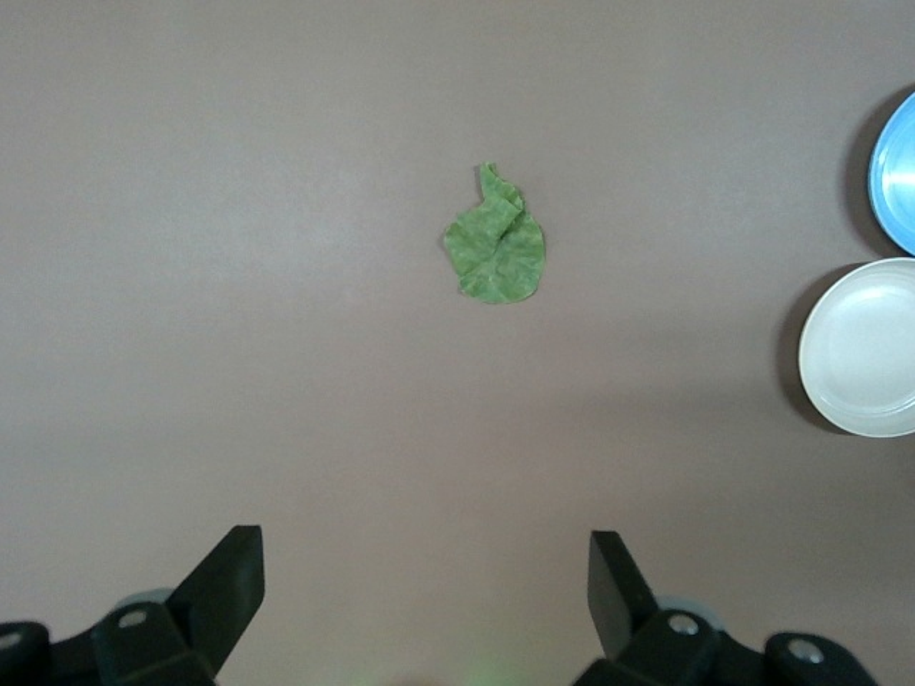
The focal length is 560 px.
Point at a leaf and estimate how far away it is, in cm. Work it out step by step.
Pixel: (493, 243)
Opposite edges: (448, 252), (533, 220)
Size in pixels = √((533 - 448)² + (252 - 220)²) = 91 px
Physical size ≈ 9.8 cm
Distance = focal length × physical size / size in pixels = 560 × 9.8 / 91 = 60.3 cm
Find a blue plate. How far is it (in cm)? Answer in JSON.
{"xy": [891, 179], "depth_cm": 58.3}
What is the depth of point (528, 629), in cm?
68.3
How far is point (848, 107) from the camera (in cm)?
58.7
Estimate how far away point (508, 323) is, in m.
0.628
